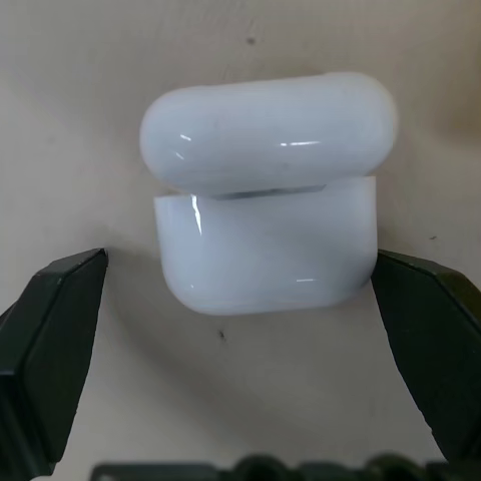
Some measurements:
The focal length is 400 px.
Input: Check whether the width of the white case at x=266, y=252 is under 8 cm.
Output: Yes.
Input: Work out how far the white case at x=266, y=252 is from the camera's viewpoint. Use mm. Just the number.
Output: 83
